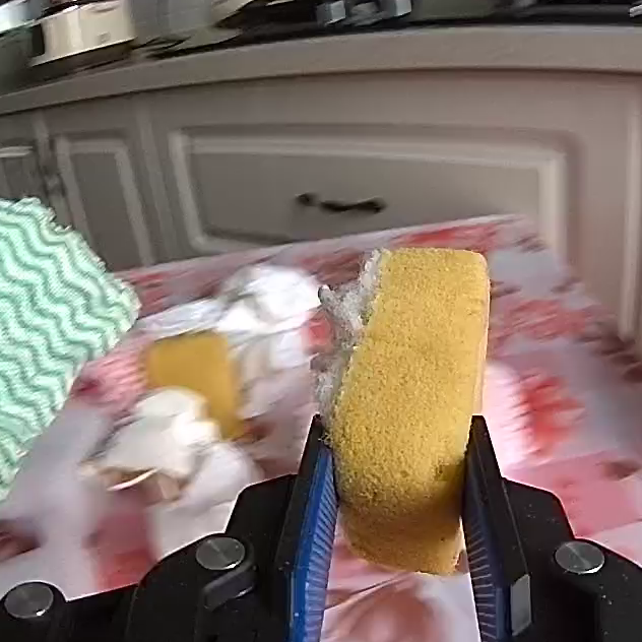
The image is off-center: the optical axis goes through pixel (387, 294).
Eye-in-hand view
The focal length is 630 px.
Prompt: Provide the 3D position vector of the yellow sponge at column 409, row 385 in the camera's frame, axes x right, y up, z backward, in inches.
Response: 0.1, -0.7, -4.5

